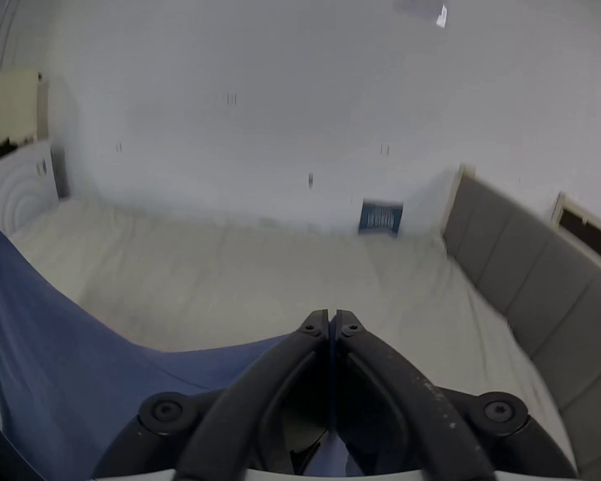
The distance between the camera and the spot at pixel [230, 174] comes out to 93 centimeters.
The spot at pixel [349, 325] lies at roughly 9 centimeters from the camera.
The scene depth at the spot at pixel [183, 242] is 78 centimeters.
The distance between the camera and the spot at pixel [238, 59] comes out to 70 centimeters.
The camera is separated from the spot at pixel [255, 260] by 73 centimeters.
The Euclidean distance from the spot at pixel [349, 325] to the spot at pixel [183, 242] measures 81 centimeters.
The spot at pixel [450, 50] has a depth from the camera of 58 centimeters.
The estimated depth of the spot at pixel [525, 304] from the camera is 38 centimeters.
